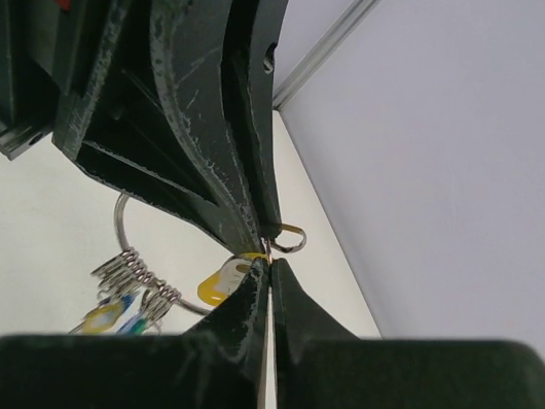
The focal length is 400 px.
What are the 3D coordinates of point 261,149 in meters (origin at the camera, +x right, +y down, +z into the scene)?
(-0.004, -0.018, 0.137)

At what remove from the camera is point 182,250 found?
1.826 ft

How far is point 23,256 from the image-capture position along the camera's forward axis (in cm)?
41.7

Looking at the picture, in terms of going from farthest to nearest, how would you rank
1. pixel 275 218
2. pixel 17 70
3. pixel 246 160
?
pixel 275 218, pixel 246 160, pixel 17 70

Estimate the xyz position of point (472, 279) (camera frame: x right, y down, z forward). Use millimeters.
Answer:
(336, 126, 661)

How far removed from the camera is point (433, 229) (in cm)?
71.5

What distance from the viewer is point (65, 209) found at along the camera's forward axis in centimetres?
47.9

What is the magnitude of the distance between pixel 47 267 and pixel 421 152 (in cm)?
62.9

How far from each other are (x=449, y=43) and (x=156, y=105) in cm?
74.3

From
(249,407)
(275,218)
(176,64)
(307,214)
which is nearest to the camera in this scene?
(249,407)

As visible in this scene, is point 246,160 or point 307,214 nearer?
point 246,160

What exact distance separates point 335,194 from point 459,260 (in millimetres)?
292

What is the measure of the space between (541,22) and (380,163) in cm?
33.5

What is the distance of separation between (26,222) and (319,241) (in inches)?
19.93

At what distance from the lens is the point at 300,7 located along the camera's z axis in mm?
814

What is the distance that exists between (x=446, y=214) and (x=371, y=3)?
0.47 metres

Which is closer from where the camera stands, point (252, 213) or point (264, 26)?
point (264, 26)

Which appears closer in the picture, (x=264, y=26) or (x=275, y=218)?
(x=264, y=26)

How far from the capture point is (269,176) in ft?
0.49

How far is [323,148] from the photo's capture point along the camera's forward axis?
2.979 ft

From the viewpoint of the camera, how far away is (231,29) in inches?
4.13

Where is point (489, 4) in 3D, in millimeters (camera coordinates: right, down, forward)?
(366, -335, 677)

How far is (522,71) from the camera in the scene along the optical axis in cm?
63.3
